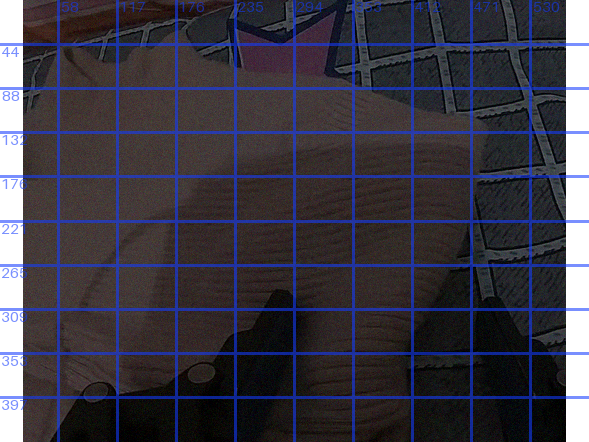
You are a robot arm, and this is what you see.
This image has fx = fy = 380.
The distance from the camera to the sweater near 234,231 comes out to 137 mm.
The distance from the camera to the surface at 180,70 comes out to 215 mm.
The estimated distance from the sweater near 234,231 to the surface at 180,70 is 132 mm.
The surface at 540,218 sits 125 mm from the camera.
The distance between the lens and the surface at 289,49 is 203 mm.
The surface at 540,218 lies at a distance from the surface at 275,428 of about 122 mm.
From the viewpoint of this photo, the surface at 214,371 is 77 mm away.
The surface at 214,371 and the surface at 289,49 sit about 181 mm from each other.
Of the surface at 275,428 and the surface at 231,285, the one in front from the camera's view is the surface at 275,428.
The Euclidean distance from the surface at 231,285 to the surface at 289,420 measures 49 mm.
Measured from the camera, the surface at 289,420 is 89 mm away.
